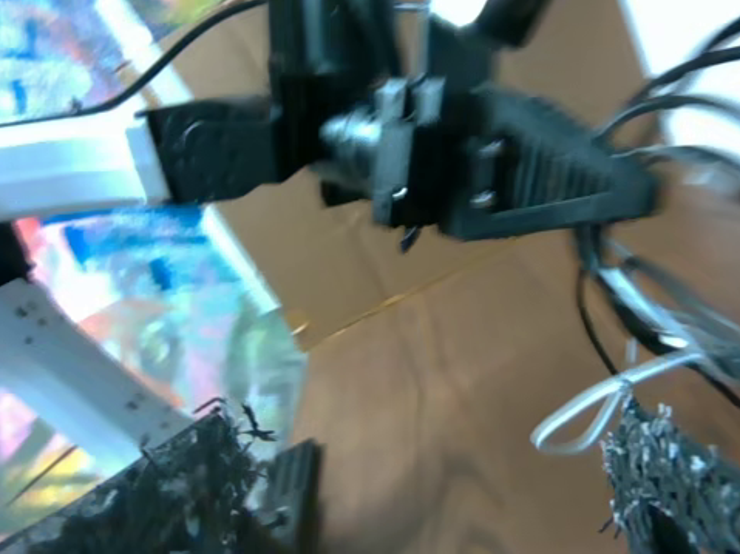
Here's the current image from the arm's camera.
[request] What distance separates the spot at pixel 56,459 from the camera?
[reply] 112.6 centimetres.
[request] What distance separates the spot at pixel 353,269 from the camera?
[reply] 97.3 centimetres.
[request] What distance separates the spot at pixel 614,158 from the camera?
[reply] 17.6 centimetres.
